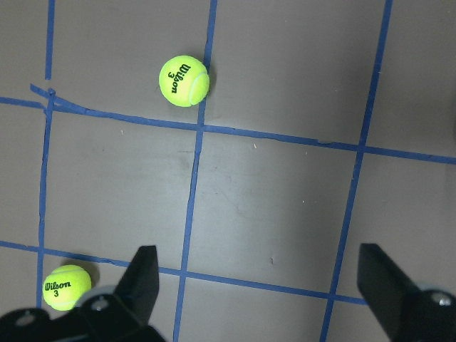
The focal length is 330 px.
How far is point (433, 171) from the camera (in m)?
0.483
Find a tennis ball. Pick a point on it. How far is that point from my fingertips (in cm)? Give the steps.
Where the fingertips would meet: pixel (257, 250), depth ≈ 15.9 cm
Tennis ball: pixel (182, 78), depth ≈ 42.2 cm
Ahead = object depth - fingertip depth = 42.2 - 15.9 = 26.3 cm
Right of the fingertips ≈ -7.6 cm
Down from the fingertips ≈ -15.4 cm
Total distance = √(ahead² + right² + down²) = √(26.3² + (-7.6)² + (-15.4)²) = 31.4 cm
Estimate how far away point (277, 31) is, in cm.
46.6
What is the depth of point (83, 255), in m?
0.541
